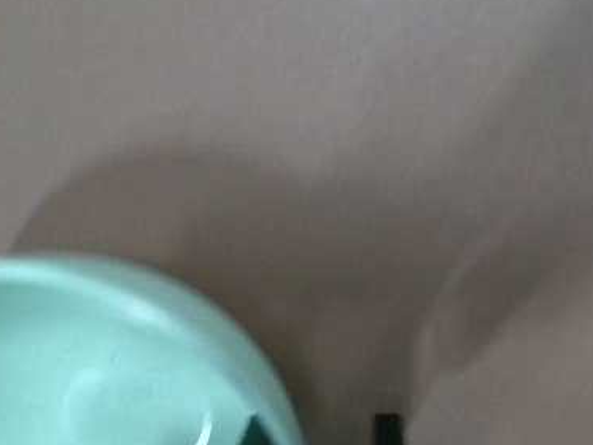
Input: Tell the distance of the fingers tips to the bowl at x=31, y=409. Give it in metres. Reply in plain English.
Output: It's 0.092 m.
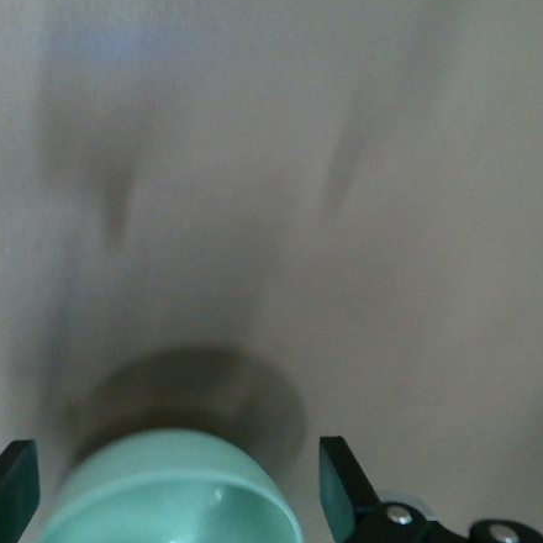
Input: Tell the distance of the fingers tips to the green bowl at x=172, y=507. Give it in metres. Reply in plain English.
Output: It's 0.118 m.
